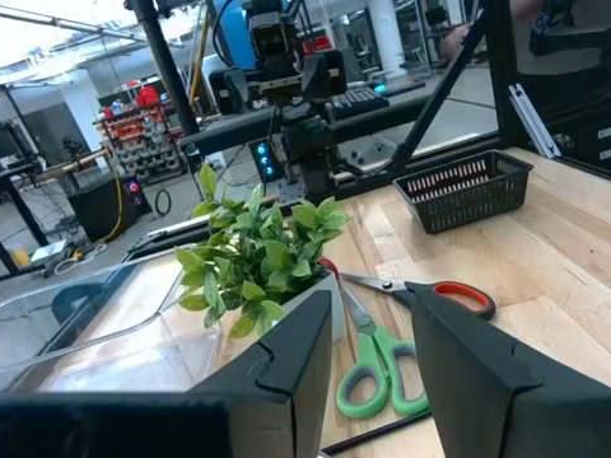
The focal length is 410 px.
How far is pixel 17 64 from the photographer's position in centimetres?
430.8

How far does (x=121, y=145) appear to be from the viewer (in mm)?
4897

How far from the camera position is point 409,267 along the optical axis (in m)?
0.457

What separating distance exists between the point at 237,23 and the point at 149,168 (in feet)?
14.408

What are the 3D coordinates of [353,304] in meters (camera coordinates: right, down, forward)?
(0.049, 0.077, 0.415)

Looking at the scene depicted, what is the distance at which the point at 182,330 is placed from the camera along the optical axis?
0.406 m

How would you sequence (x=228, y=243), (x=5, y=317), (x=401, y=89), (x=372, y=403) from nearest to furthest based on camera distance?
(x=372, y=403)
(x=228, y=243)
(x=5, y=317)
(x=401, y=89)

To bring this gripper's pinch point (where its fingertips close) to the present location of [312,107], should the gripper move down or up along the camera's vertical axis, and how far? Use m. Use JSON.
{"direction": "up", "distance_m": 0.222}

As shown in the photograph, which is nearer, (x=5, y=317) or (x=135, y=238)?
(x=5, y=317)

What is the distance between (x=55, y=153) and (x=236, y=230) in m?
5.076

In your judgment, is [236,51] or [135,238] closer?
[236,51]

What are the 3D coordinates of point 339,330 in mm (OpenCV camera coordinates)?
(31, 92, 371)

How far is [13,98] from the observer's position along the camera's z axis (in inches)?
170.44

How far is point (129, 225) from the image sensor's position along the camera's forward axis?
4.800 meters

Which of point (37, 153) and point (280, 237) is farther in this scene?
point (37, 153)

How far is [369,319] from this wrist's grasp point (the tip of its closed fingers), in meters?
0.280

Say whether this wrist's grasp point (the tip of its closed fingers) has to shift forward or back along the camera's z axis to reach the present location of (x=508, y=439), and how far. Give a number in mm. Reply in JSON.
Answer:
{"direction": "back", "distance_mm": 51}

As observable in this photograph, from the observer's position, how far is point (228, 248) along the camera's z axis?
0.340m

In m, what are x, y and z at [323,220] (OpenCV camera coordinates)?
(0.015, -0.006, 0.324)

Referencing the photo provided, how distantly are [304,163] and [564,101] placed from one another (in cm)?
49.3

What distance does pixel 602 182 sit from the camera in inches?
19.31

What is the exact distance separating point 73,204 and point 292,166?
432.0cm

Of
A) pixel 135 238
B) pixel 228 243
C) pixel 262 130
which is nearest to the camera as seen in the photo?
pixel 228 243

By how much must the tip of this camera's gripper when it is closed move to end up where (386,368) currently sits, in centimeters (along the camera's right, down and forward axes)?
(4.6, 9.0, 21.3)

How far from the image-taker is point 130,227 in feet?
15.791

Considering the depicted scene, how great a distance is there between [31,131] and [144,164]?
1.110 meters

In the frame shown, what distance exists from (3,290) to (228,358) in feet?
14.656
